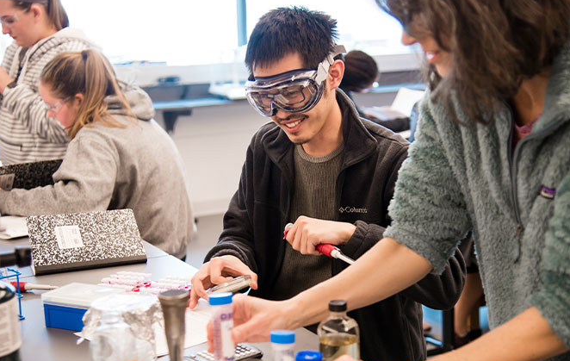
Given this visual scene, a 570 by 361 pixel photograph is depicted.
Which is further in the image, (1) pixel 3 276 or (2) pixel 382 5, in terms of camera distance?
(1) pixel 3 276

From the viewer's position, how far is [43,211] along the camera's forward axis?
7.83ft

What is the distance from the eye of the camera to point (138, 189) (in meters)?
2.54

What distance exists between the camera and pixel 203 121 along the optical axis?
5.43m

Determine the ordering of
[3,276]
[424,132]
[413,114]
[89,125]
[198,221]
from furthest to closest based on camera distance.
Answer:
[198,221], [413,114], [89,125], [3,276], [424,132]

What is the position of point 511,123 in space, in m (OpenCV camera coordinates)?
(0.38, -0.09, 1.09)

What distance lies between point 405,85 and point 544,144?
5.22 metres

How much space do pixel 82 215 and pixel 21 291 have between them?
0.31 m

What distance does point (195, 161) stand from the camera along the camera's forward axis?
550cm

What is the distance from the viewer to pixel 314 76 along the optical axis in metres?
1.80

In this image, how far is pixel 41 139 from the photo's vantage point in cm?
295

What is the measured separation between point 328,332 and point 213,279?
597mm

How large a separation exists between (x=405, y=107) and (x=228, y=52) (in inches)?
69.4

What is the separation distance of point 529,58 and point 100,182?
1751 mm

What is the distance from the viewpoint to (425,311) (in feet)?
12.0

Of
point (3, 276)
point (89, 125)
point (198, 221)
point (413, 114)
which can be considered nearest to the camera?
point (3, 276)

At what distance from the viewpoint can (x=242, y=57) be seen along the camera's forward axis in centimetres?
546

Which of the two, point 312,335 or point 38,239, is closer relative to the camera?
point 312,335

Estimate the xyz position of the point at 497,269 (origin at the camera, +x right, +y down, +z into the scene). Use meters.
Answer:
(0.37, 0.16, 1.16)

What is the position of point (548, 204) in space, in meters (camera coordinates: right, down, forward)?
(0.41, 0.04, 1.02)

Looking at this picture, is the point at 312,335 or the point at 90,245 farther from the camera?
the point at 90,245

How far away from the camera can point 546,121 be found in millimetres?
990

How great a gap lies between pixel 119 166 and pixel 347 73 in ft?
5.33
